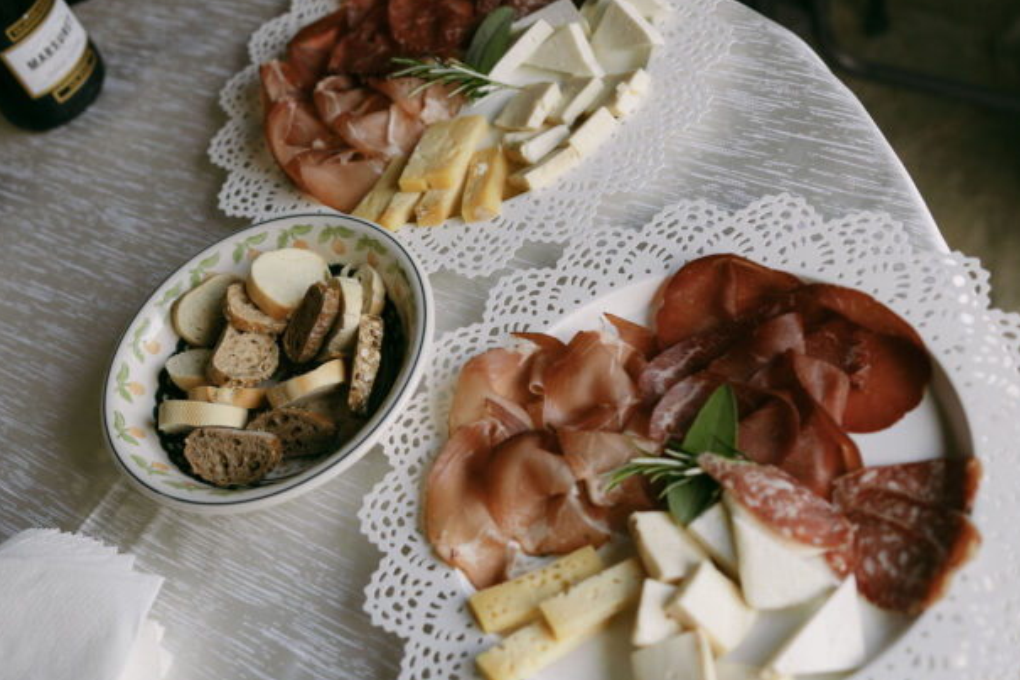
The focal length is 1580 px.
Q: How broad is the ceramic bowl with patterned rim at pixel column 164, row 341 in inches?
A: about 8.0 inches
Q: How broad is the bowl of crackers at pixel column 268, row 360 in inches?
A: about 8.0 inches
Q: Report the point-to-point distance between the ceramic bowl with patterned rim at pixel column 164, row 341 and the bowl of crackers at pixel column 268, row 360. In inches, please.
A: about 2.8 inches
